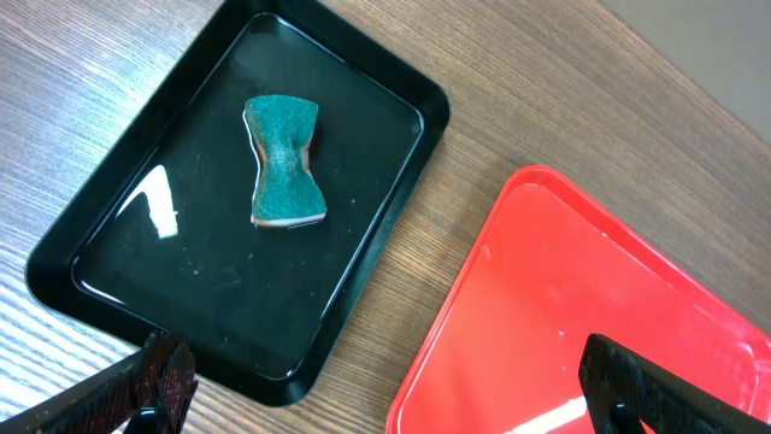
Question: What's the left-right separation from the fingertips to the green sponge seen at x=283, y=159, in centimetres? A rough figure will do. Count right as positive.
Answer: -7

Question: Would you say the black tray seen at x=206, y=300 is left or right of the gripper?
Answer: left

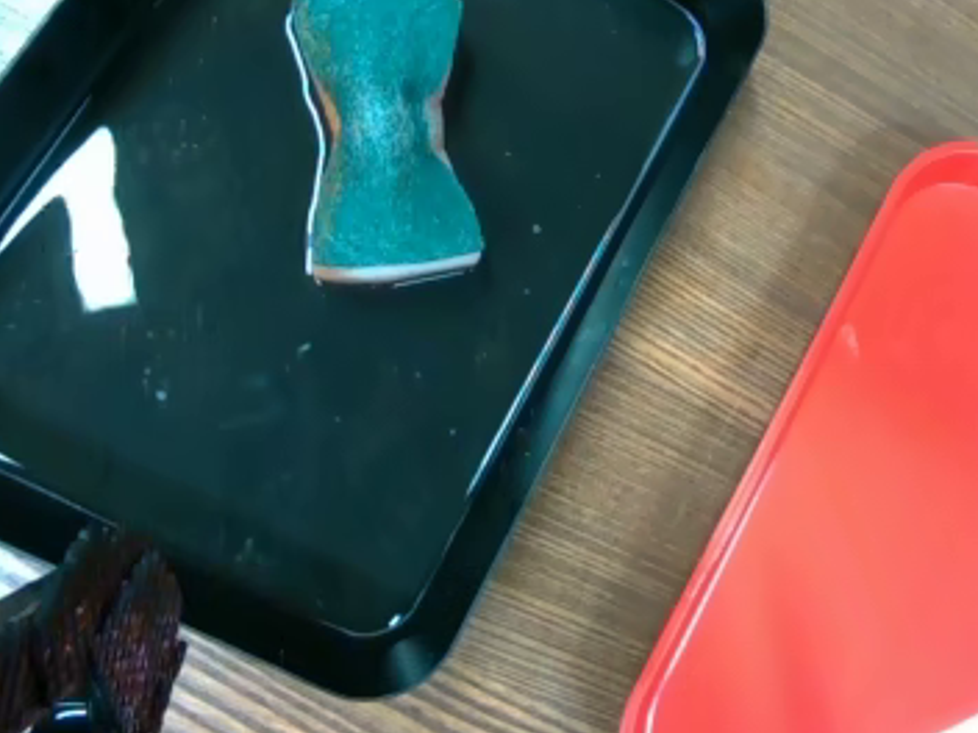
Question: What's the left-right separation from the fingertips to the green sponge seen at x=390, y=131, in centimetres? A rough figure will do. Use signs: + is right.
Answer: -7

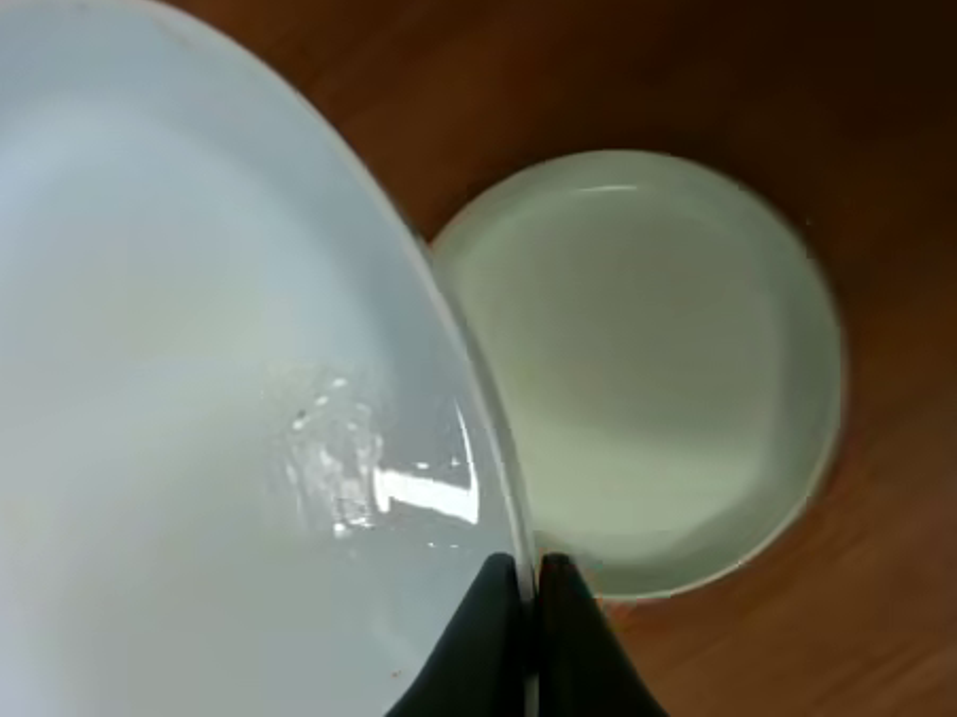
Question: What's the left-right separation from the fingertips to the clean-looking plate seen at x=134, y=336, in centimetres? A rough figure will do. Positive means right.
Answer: -8

